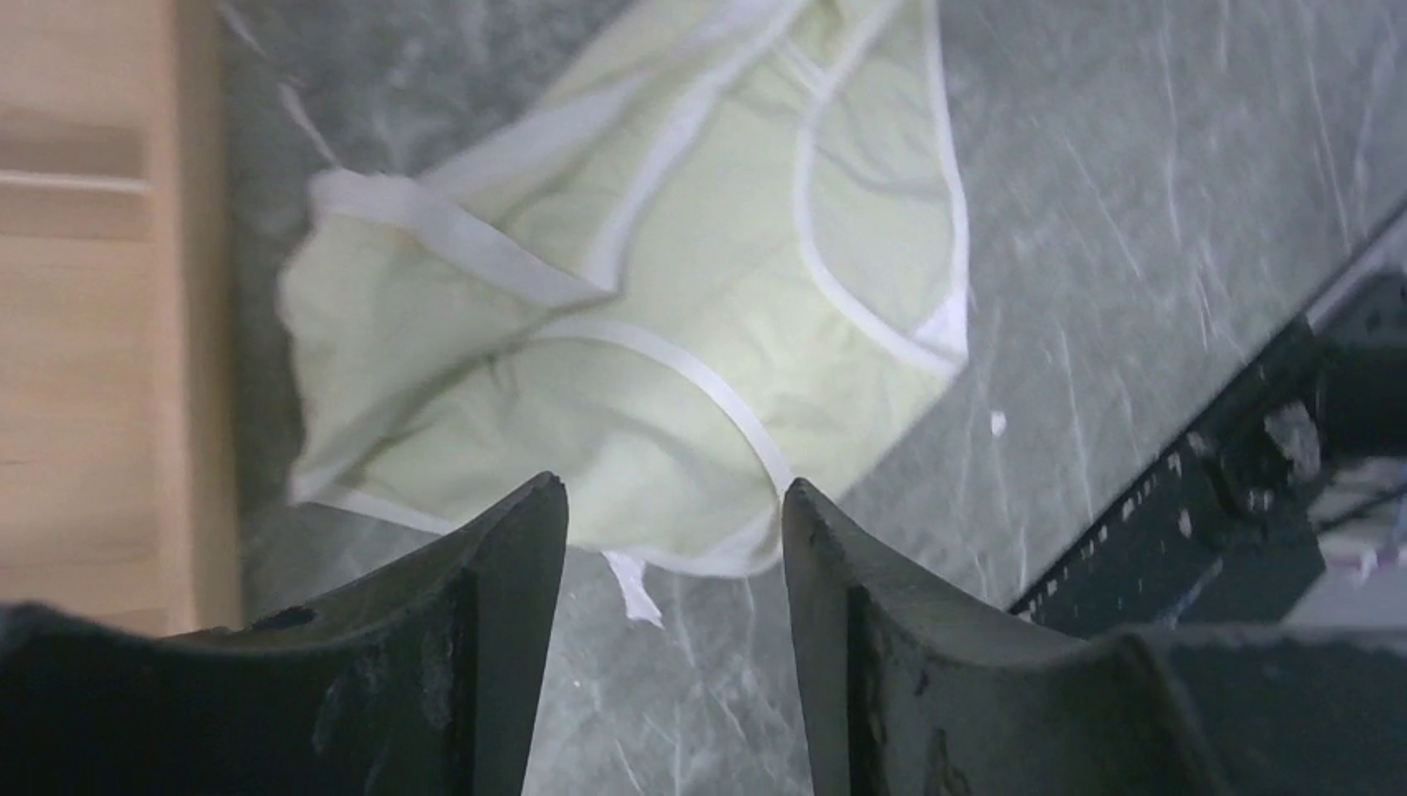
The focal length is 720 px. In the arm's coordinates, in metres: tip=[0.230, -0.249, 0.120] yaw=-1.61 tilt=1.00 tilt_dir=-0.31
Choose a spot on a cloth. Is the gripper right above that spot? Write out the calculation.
Cloth: pixel (642, 307)
Spot straight below the gripper: (565, 469)
Error right in the image ≈ 0.026 m
Error up in the image ≈ 0.058 m
Image right, in the arm's axes = (cos(yaw), sin(yaw)) = (cos(-1.61), sin(-1.61)) = (-0.039, -0.999)
Image up, in the arm's axes = (-sin(yaw), cos(yaw)) = (0.999, -0.039)
Move = error right × image right + error up × image up = 0.026 × (-0.039, -0.999) + 0.058 × (0.999, -0.039) = (0.057, -0.028) m
Target = tip + move = (0.230, -0.249) + (0.057, -0.028) = (0.287, -0.277) m
Length of the move = √(0.057² + (-0.028)²) = 0.064 m
Lined up (within 0.02 m)? 0.064 ≥ 0.02, so no
